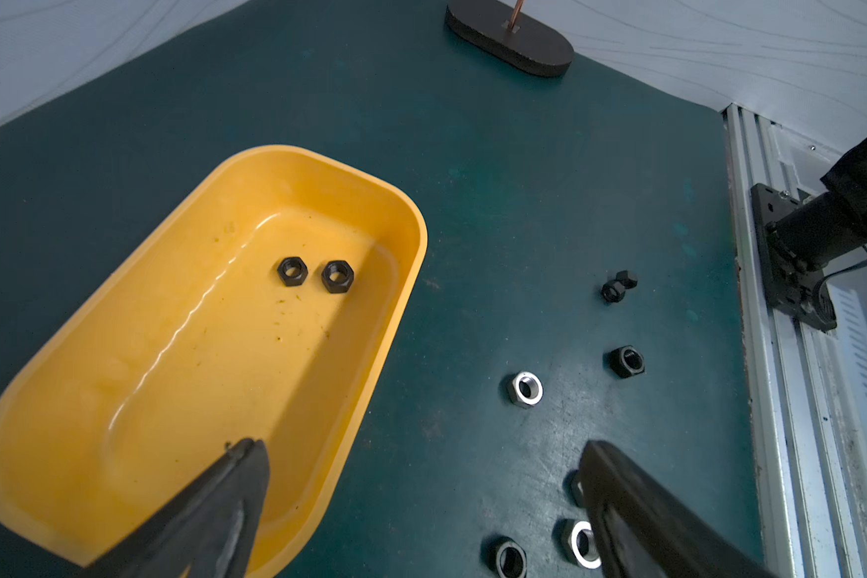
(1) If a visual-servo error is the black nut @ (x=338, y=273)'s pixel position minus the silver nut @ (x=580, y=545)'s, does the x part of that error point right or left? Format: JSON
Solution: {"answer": "left"}
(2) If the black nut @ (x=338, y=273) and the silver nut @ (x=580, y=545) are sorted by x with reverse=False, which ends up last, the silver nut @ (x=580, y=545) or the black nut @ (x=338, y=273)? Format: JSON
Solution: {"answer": "the silver nut"}
